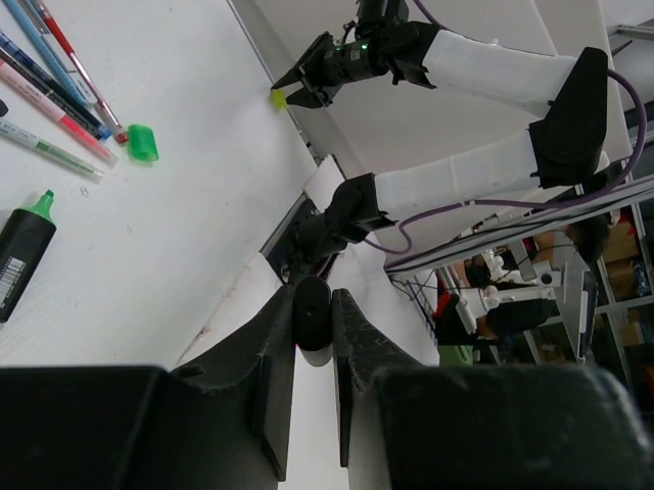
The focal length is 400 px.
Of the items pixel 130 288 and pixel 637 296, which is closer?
pixel 130 288

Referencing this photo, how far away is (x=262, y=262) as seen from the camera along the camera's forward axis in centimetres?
51.5

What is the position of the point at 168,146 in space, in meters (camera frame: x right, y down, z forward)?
(-0.175, -0.113, 0.431)

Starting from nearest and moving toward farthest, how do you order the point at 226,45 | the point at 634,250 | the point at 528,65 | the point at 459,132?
the point at 528,65
the point at 226,45
the point at 459,132
the point at 634,250

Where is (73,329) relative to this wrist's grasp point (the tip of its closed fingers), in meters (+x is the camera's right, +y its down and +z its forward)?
(-0.180, 0.041, 0.137)

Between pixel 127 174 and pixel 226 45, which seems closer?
pixel 127 174

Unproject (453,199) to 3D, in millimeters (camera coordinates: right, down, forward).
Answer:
(153, -63, 494)

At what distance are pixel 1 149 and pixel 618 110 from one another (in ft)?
3.15

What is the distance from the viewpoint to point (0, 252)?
253 millimetres

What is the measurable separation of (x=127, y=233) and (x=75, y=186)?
55 mm

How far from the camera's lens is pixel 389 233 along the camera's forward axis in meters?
0.92

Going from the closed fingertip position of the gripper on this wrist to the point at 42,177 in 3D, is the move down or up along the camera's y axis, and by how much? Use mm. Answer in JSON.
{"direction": "up", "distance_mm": 72}

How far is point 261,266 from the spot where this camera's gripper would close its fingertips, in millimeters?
370

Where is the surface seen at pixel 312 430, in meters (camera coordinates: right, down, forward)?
(-0.022, 0.223, 0.494)

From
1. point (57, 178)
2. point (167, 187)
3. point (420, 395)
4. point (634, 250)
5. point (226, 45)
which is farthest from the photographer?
point (634, 250)

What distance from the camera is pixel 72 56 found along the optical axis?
0.35 metres

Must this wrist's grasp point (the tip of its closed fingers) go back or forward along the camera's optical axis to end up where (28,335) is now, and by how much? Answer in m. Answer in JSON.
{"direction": "forward", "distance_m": 0.111}

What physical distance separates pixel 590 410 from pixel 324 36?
2.332 feet

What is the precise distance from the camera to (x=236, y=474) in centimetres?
6.5

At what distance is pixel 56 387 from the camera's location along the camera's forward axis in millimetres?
34

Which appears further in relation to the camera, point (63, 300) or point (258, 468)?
point (63, 300)

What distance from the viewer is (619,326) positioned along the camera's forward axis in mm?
3509

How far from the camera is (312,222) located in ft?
1.90

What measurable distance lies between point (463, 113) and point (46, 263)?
73.1 cm

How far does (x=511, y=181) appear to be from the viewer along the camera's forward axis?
1.498 feet

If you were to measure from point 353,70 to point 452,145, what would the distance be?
307 mm

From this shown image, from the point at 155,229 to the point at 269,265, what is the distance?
173 mm
